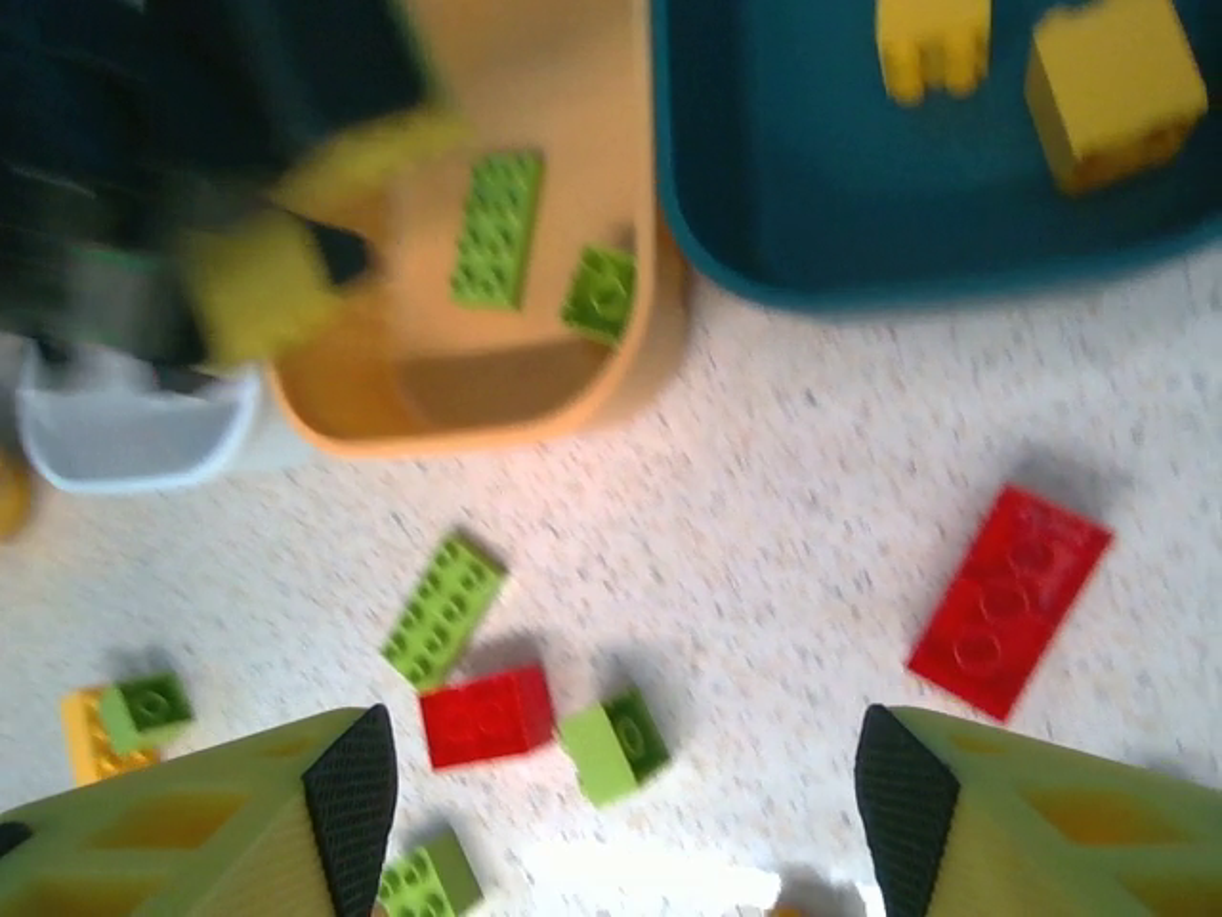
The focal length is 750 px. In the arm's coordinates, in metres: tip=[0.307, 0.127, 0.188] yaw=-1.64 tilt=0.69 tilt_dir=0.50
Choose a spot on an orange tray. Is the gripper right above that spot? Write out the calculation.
Orange tray: at (417, 373)
Where the gripper would land: (837, 616)
Gap right in the image ≈ -0.176 m
Gap up in the image ≈ 0.103 m
Image right, in the arm's axes = (cos(yaw), sin(yaw)) = (cos(-1.64), sin(-1.64)) = (-0.069, -0.998)
Image up, in the arm's axes = (-sin(yaw), cos(yaw)) = (0.998, -0.069)
Move = gap right · image right + gap up · image up = -0.176 · (-0.069, -0.998) + 0.103 · (0.998, -0.069) = (0.115, 0.169) m
New position = tip + move = (0.307, 0.127) + (0.115, 0.169) = (0.422, 0.296) m
Distance to move = √(0.115² + 0.169²) = 0.204 m
Lined up (within 0.02 m)? 0.204 ≥ 0.02, so no
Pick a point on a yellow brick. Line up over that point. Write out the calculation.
Yellow brick: at (930, 39)
Where the gripper would land: (837, 616)
Gap right in the image ≈ 0.042 m
Gap up in the image ≈ 0.176 m
Image right, in the arm's axes = (cos(yaw), sin(yaw)) = (cos(-1.64), sin(-1.64)) = (-0.069, -0.998)
Image up, in the arm's axes = (-sin(yaw), cos(yaw)) = (0.998, -0.069)
Move = gap right · image right + gap up · image up = 0.042 · (-0.069, -0.998) + 0.176 · (0.998, -0.069) = (0.173, -0.054) m
New position = tip + move = (0.307, 0.127) + (0.173, -0.054) = (0.480, 0.073) m
Distance to move = √(0.173² + (-0.054)²) = 0.181 m
Lined up before the move (within 0.02 m)? 0.181 ≥ 0.02, so no
